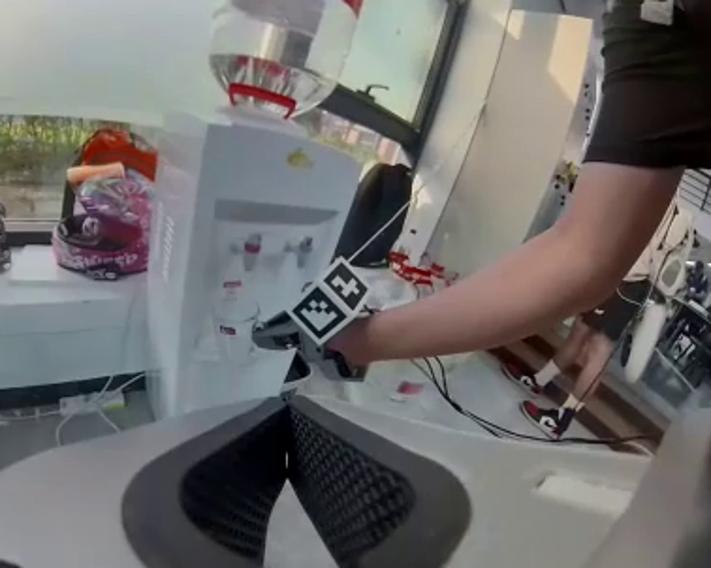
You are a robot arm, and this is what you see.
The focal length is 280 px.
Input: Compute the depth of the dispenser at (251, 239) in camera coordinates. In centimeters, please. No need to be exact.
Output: ~40 centimeters.
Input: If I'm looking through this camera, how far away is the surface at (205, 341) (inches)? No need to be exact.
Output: ~19 inches.
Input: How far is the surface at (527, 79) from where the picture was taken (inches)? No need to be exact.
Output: ~44 inches.
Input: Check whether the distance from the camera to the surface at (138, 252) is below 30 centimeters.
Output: No.
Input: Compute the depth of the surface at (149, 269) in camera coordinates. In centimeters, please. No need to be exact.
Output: ~54 centimeters.
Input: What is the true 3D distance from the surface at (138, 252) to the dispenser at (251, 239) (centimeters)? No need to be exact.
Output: ~43 centimeters.
